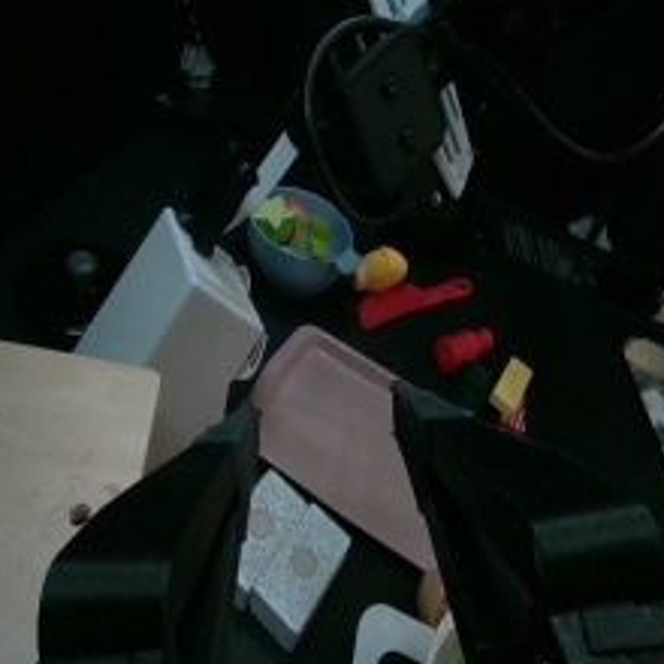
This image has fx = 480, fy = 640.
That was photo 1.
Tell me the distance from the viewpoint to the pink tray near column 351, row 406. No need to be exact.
0.45 m

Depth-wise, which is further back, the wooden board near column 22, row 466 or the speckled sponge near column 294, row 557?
the speckled sponge

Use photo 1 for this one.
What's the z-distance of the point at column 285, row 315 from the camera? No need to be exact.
0.51 m

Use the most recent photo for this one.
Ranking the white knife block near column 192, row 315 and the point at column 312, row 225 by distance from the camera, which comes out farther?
the point at column 312, row 225

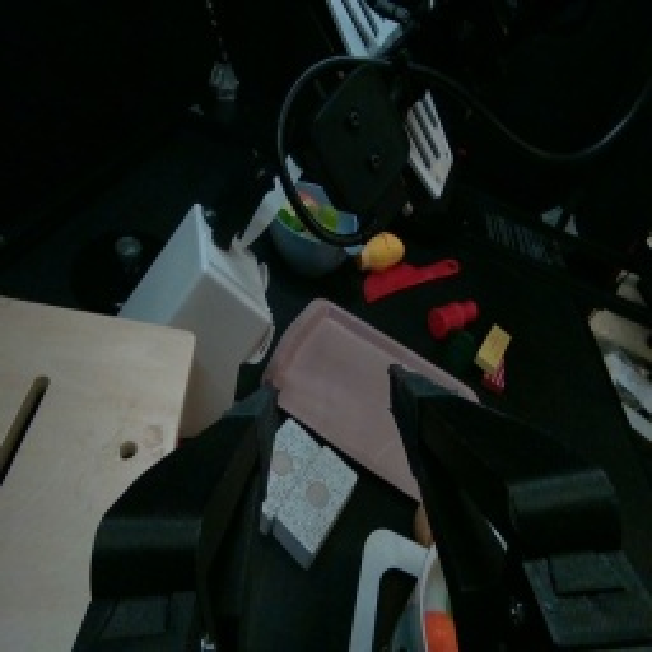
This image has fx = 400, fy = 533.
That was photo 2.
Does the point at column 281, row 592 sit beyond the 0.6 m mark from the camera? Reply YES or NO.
NO

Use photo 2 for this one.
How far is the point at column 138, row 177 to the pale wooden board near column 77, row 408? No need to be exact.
0.42 m

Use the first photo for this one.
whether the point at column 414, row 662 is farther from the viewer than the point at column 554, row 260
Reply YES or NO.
NO

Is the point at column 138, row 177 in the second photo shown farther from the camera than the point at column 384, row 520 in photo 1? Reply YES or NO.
YES

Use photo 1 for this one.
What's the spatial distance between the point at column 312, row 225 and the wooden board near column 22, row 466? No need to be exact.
0.33 m

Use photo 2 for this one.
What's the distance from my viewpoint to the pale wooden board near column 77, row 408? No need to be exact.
0.22 m

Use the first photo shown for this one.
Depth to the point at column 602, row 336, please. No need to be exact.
0.66 m

